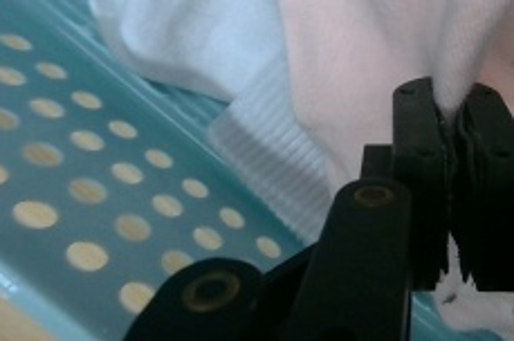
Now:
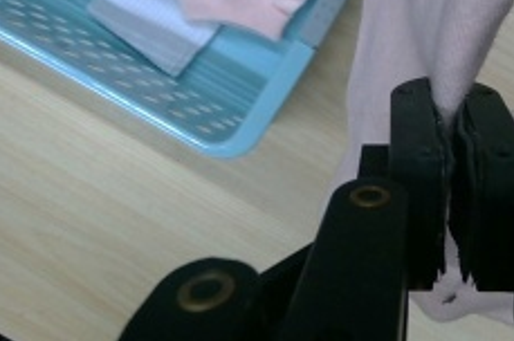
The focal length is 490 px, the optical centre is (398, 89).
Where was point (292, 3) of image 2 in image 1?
out of view
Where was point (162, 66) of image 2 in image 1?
hidden
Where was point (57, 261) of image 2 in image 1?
out of view
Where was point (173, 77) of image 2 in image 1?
hidden
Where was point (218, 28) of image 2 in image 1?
hidden
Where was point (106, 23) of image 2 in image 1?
[238, 169]
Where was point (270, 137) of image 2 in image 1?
out of view
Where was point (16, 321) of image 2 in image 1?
out of view
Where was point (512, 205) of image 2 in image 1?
on the gripper
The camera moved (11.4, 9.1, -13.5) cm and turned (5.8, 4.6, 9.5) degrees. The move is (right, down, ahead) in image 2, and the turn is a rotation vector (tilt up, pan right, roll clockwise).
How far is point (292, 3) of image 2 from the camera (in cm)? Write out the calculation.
Match in image 1: out of view, so can't triangulate
Estimated depth: about 27.9 cm
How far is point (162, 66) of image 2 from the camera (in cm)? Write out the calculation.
Match in image 1: hidden, so can't triangulate
Estimated depth: about 28.8 cm
